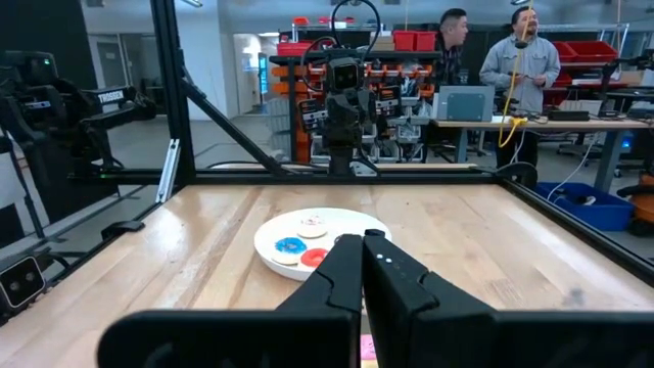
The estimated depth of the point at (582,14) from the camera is 171.4 inches.
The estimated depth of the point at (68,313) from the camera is 13.4 inches.
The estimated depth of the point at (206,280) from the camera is 15.5 inches.
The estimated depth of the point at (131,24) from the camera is 169.9 inches.
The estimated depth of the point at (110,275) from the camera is 15.9 inches.
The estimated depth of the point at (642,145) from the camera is 122.1 inches.
